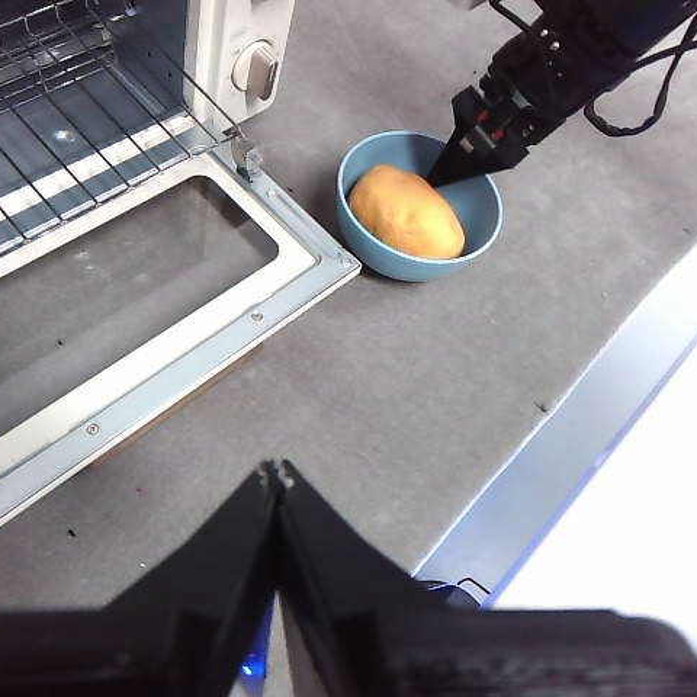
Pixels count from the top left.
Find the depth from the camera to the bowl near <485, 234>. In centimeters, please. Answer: Depth: 46.6 centimeters.
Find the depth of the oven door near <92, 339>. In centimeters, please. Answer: Depth: 43.7 centimeters.
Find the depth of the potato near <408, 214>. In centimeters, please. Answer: Depth: 45.5 centimeters.
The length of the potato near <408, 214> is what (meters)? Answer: 0.089 meters, roughly.
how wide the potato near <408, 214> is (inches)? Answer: I'd estimate 2.0 inches.
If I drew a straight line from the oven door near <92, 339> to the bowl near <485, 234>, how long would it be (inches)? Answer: I get 11.1 inches.
